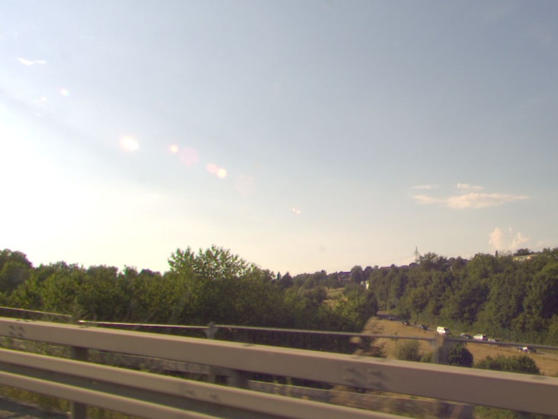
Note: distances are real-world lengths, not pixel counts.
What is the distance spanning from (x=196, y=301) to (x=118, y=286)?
5.13 metres

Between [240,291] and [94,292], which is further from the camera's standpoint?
[240,291]

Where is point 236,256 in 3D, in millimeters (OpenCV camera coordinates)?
(-3608, 3960, 48645)

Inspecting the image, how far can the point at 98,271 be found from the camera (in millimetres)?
39915

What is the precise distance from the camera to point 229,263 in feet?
155

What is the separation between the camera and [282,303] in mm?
47535

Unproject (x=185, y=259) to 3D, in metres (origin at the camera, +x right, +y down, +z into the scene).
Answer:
(-7.70, 4.14, 47.56)

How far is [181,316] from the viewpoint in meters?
40.8

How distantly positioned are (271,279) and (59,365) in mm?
40607

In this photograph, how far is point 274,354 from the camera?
41.1 meters

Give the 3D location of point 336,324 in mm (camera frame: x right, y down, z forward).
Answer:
(4696, 9216, 44439)

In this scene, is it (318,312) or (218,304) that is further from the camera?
(318,312)

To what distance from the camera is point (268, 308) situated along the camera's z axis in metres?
42.7

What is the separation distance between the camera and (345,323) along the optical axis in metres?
44.4

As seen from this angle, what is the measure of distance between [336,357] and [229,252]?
43.5ft

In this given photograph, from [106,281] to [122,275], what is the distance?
1576 mm

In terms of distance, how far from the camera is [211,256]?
47.0 meters

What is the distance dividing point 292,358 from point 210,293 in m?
7.84

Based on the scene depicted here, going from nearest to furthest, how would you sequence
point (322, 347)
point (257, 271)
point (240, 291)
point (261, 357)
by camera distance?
point (261, 357)
point (322, 347)
point (240, 291)
point (257, 271)

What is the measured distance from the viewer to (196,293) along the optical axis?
41656mm

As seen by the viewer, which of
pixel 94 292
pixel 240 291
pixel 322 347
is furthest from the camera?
pixel 240 291

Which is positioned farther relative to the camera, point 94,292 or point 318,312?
point 318,312

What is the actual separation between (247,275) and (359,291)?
32.2 feet
